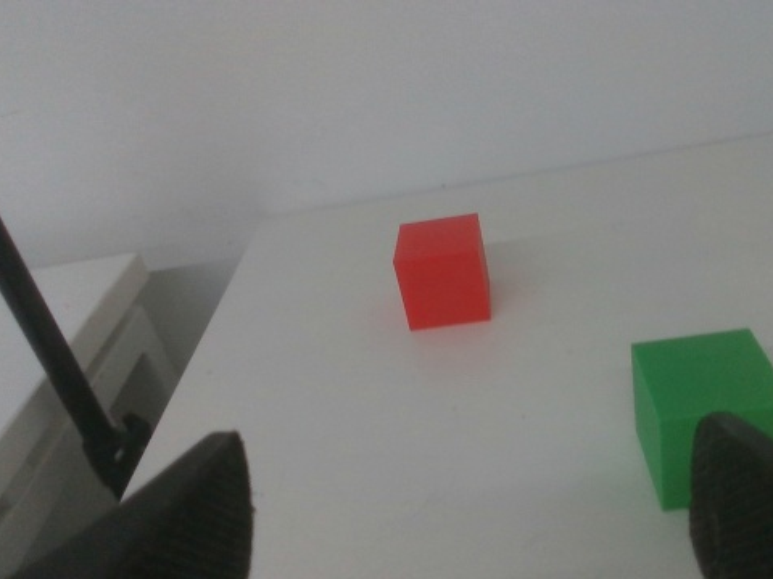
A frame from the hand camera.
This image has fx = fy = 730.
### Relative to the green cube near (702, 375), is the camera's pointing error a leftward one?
yes

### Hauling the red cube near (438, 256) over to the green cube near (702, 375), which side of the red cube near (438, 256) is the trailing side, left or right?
left

